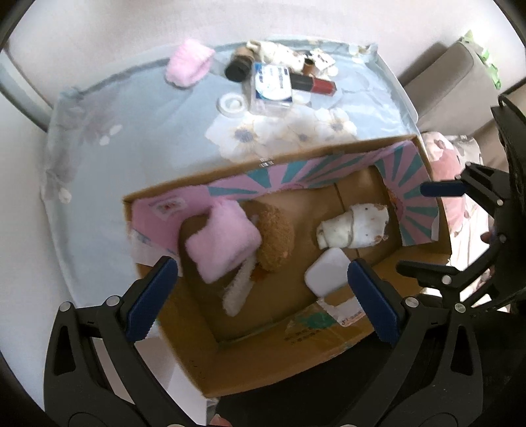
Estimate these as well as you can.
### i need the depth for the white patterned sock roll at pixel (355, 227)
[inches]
approximately 9.1 inches

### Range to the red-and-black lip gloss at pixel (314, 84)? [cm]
approximately 27.1 centimetres

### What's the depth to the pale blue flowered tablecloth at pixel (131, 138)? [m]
approximately 0.214 metres

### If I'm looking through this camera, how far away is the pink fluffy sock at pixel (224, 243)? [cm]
approximately 19.6 centimetres

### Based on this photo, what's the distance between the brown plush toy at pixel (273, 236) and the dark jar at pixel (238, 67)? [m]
approximately 0.243 metres

